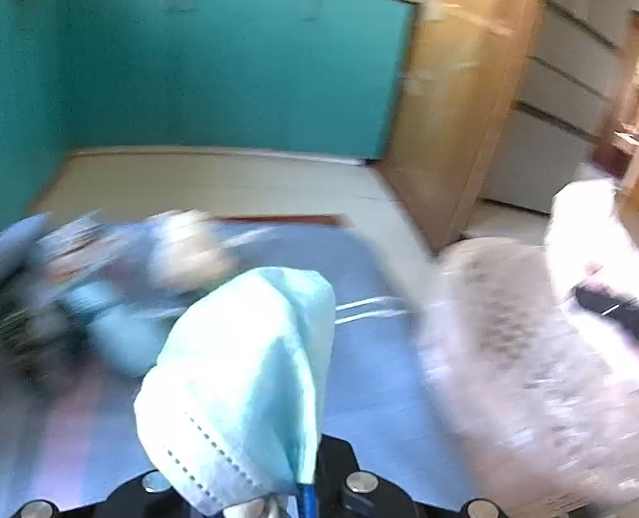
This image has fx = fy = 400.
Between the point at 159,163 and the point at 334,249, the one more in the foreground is the point at 334,249.
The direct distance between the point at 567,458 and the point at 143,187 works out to 135.9 cm.
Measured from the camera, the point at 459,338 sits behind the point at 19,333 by 5.8 cm.
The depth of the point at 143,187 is 125.5 cm.
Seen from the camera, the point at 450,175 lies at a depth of 119.9 cm.
